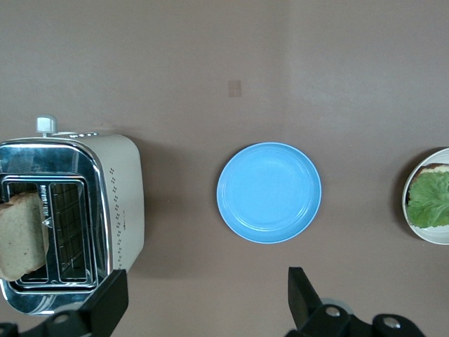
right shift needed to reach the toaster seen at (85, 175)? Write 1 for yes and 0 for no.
0
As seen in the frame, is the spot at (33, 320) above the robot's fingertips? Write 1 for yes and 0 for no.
0.
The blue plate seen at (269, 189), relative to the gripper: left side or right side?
Right.
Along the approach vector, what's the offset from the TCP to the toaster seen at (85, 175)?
Roughly 181 millimetres.
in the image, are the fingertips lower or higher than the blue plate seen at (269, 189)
Lower.
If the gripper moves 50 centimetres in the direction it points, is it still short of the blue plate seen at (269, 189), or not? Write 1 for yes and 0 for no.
0
